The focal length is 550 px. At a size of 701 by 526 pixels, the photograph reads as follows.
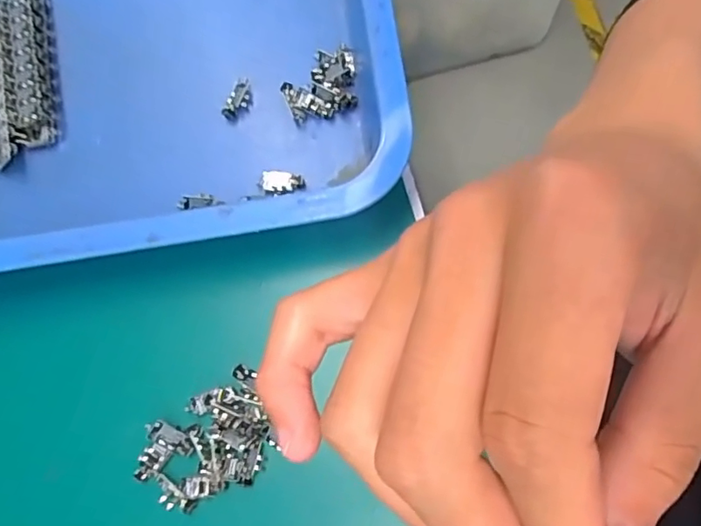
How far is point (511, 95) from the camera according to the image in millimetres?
1152

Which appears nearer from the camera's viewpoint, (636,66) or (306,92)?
(636,66)

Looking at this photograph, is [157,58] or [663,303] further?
[157,58]

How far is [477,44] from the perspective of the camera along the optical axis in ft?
3.802

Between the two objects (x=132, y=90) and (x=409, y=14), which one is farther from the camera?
(x=409, y=14)

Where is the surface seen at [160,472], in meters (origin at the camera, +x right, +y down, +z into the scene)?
(-0.097, 0.111, 0.292)

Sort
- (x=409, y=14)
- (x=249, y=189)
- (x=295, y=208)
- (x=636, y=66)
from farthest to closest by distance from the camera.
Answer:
(x=409, y=14) > (x=249, y=189) > (x=295, y=208) > (x=636, y=66)

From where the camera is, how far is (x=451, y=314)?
0.103m

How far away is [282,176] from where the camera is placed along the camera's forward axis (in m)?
0.336

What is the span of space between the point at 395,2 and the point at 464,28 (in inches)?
6.43

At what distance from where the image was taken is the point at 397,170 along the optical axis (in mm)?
295

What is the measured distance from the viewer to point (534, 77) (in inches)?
46.42

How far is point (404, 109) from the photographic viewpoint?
0.302 metres

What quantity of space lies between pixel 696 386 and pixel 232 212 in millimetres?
240

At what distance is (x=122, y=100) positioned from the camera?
0.366 meters

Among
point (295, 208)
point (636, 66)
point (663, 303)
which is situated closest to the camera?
point (663, 303)

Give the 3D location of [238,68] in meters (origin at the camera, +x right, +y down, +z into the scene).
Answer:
(-0.063, -0.113, 0.360)

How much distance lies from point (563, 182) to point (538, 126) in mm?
1115

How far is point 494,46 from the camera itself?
1174 mm

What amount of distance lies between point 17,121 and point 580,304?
36.0cm

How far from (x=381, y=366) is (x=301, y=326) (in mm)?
31

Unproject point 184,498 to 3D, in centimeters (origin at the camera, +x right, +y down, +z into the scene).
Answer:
(-8.4, 12.3, 28.4)

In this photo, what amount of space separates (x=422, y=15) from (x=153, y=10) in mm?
795
